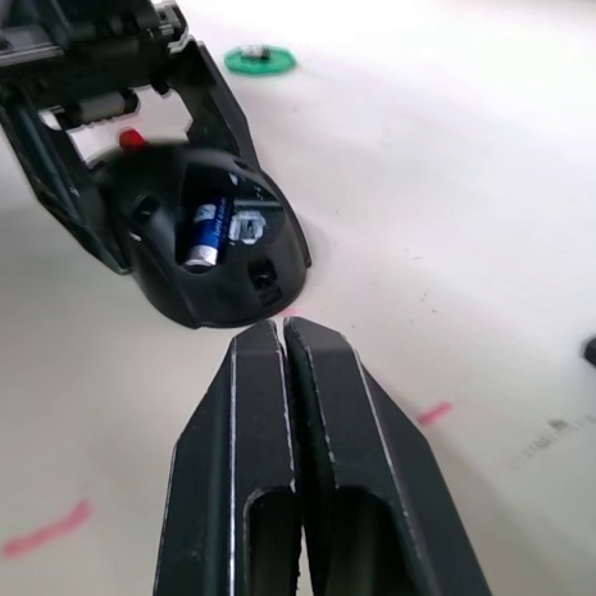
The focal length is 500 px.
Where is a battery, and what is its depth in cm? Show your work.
Pixel: (210, 221)
Endpoints: (192, 229), (225, 235)
Size in pixels = √((225 − 192)² + (235 − 229)²) = 34 px
Physical size ≈ 1.1 cm
Depth = focal length × physical size / size in pixels = 500 × 1.1 / 34 = 16.2 cm
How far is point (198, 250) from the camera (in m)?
0.16
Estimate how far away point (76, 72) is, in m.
0.19
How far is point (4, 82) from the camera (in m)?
0.17
